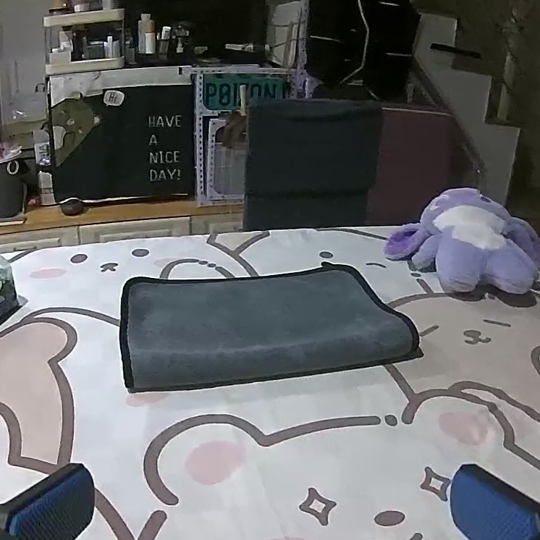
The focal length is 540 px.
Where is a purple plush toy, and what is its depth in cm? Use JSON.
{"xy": [473, 242], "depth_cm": 67.2}
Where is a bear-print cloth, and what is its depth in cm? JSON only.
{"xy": [202, 467], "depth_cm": 42.1}
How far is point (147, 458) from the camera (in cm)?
42.4
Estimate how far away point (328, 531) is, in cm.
37.4
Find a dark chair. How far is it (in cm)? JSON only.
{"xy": [310, 163], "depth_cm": 138.0}
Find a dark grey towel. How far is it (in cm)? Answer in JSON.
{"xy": [260, 326], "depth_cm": 57.2}
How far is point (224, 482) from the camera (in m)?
0.410
